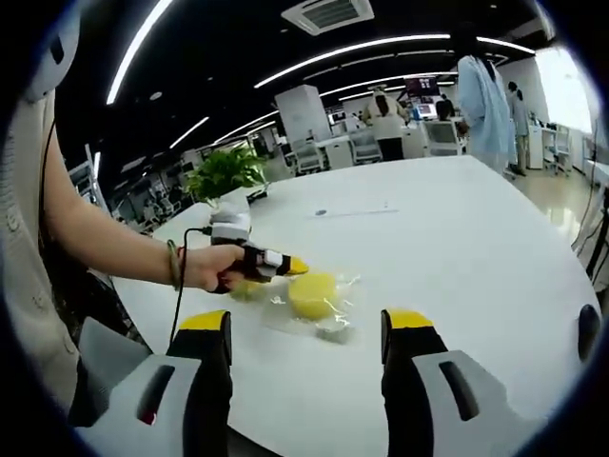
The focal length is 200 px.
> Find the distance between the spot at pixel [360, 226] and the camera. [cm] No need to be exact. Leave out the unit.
51
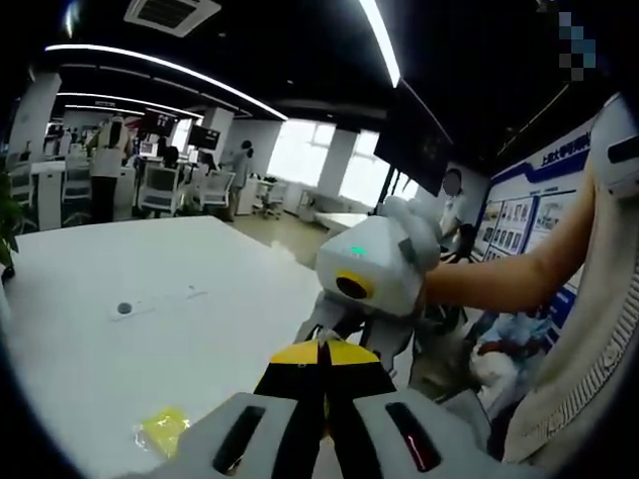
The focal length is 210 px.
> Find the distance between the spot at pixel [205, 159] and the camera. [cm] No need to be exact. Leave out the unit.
289
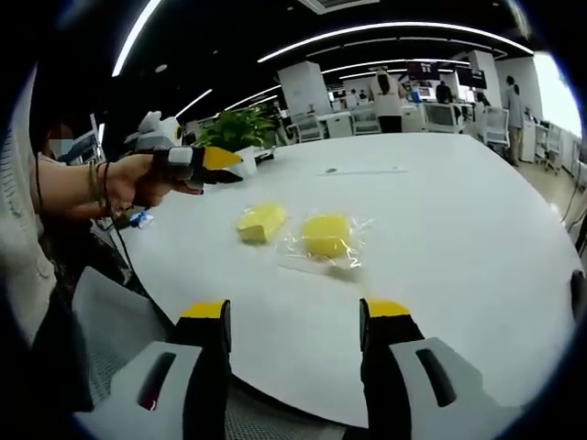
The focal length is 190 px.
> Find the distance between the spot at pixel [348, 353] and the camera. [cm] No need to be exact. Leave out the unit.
16
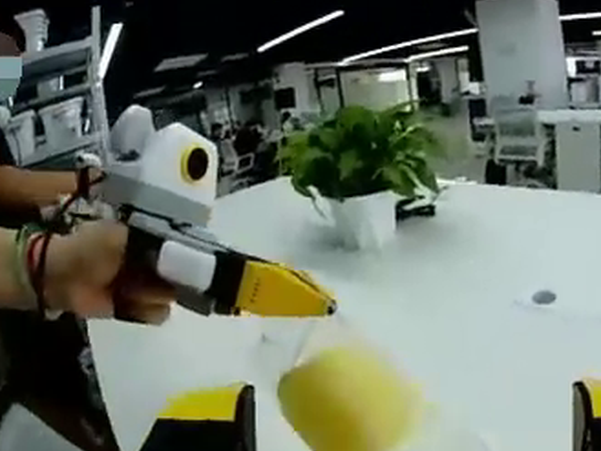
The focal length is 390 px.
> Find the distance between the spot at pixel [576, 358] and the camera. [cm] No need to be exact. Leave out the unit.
36
